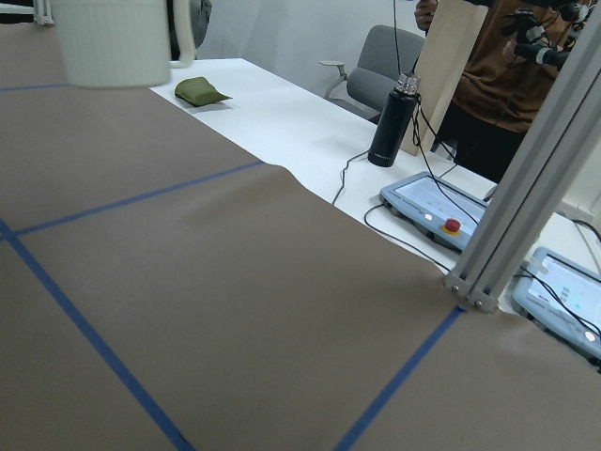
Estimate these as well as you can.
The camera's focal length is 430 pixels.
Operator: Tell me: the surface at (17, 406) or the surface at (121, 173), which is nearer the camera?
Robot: The surface at (17, 406), by the look of it.
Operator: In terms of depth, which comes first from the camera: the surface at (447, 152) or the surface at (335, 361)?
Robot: The surface at (335, 361), I think.
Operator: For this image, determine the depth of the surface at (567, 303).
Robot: About 742 millimetres.
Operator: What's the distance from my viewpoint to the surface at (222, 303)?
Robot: 464 millimetres from the camera.
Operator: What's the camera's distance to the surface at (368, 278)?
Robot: I'd say 555 millimetres.
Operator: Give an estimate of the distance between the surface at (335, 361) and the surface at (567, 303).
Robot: Looks like 521 millimetres.
